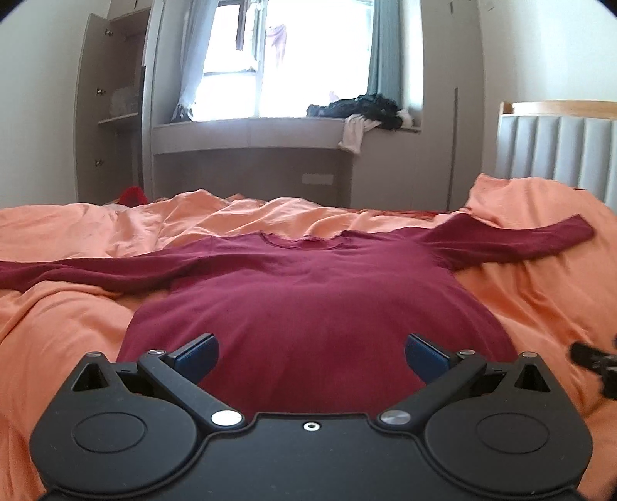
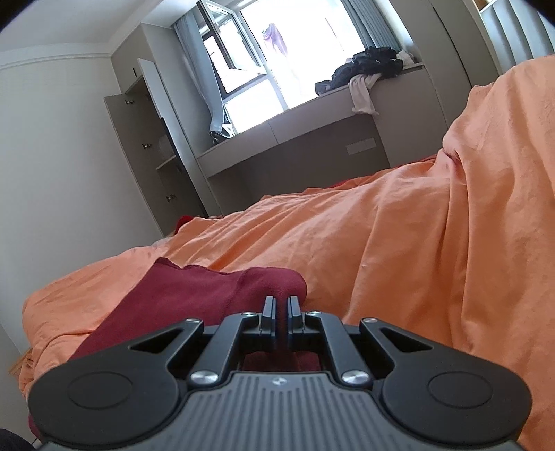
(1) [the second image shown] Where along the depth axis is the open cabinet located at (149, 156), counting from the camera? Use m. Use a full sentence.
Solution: The camera sees the open cabinet located at (149, 156) at a depth of 2.20 meters.
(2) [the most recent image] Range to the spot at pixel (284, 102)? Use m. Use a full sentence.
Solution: The spot at pixel (284, 102) appears at a camera distance of 2.24 meters.
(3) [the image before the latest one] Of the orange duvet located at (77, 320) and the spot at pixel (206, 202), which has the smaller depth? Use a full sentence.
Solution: Looking at the orange duvet located at (77, 320) and the spot at pixel (206, 202), the camera sits closer to the orange duvet located at (77, 320).
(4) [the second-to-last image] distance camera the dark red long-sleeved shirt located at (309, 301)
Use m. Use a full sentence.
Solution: The range from the camera to the dark red long-sleeved shirt located at (309, 301) is 0.28 meters.
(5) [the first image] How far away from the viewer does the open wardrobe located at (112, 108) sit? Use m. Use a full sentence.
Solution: Looking through the camera, the open wardrobe located at (112, 108) is about 1.64 meters away.
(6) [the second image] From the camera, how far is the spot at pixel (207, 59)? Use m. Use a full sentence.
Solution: The spot at pixel (207, 59) has a depth from the camera of 2.02 meters.
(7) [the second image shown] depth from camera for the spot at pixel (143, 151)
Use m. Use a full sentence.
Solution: From where the picture was taken, the spot at pixel (143, 151) is about 2.15 meters away.
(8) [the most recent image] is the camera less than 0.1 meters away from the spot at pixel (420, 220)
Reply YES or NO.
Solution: NO
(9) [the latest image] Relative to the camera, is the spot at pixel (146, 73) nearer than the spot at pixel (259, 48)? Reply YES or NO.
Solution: YES
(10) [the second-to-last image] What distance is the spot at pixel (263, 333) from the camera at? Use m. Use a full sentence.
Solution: The spot at pixel (263, 333) appears at a camera distance of 0.24 meters.
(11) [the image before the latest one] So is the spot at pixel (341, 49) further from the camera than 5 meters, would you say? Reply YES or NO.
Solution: NO
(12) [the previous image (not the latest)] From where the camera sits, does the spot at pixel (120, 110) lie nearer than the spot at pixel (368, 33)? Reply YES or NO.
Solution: YES
